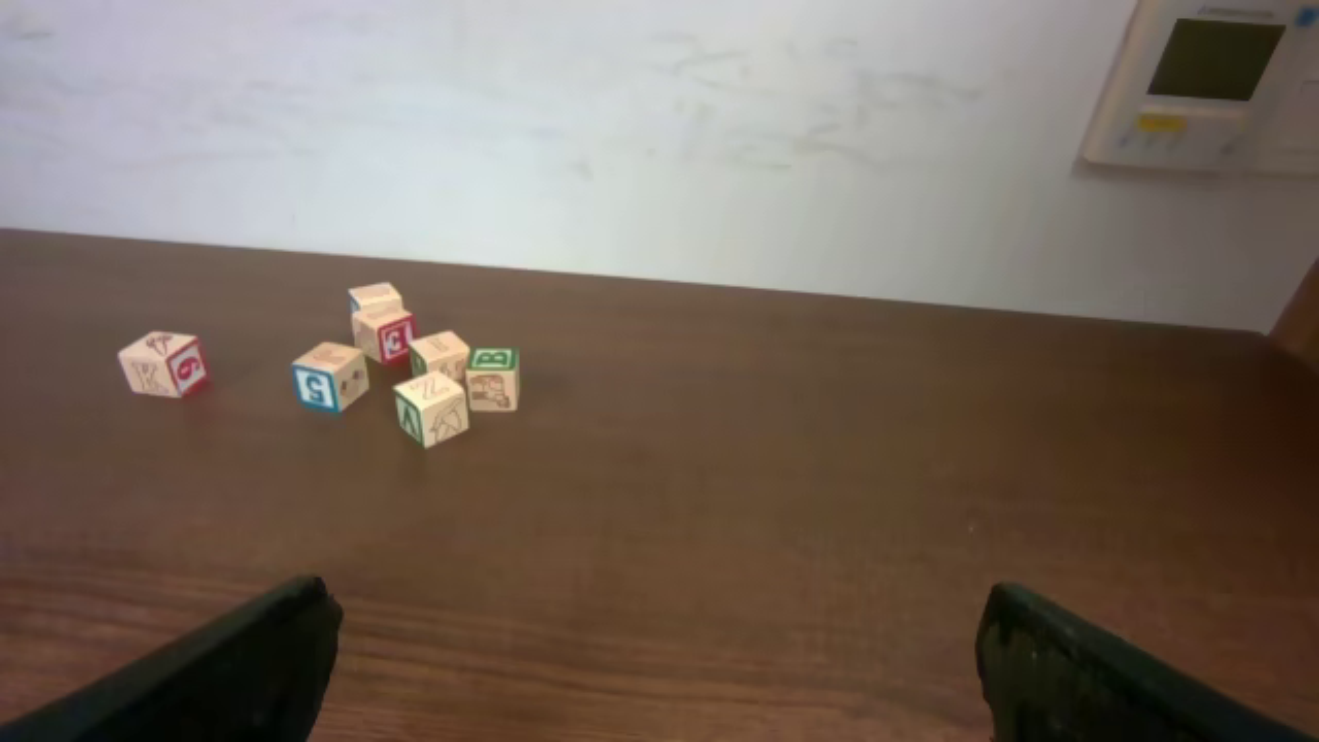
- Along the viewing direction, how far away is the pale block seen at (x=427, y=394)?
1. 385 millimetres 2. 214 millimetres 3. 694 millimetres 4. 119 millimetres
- 1
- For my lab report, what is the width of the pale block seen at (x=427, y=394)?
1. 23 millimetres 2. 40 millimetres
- 2
